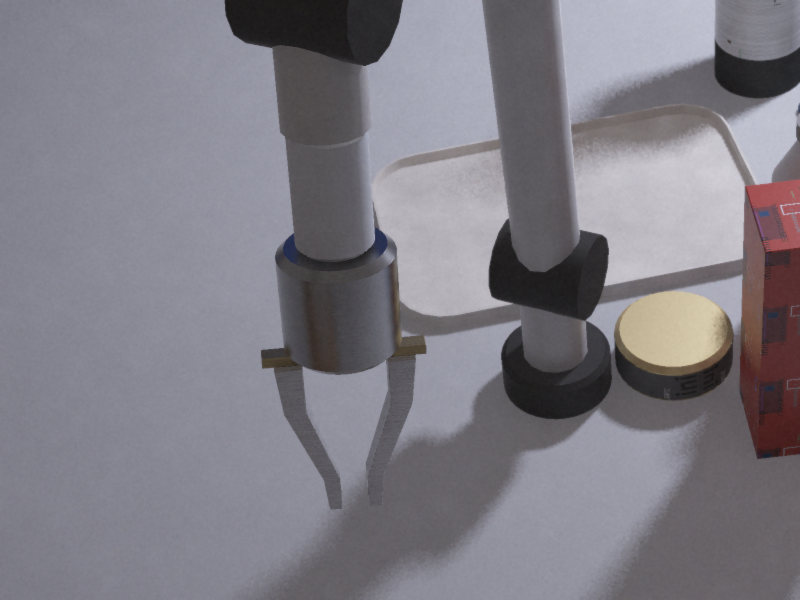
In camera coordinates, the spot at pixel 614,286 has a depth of 135 cm.
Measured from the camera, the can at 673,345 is 126 cm away.
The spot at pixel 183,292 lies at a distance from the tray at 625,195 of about 36 cm.
